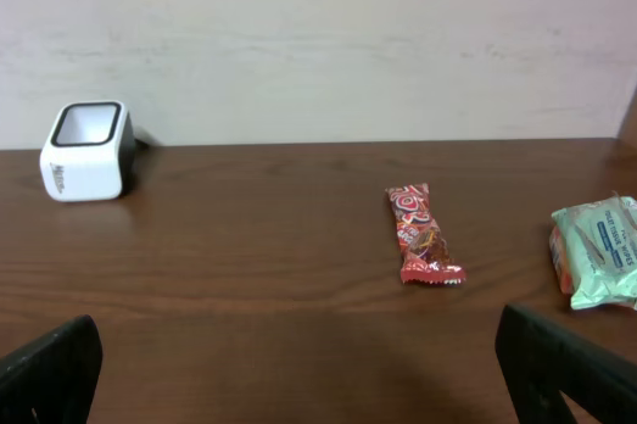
fingertips to the red candy bar located at (428, 267):
0.271 m
fingertips to the teal packet located at (622, 258):
0.327 m
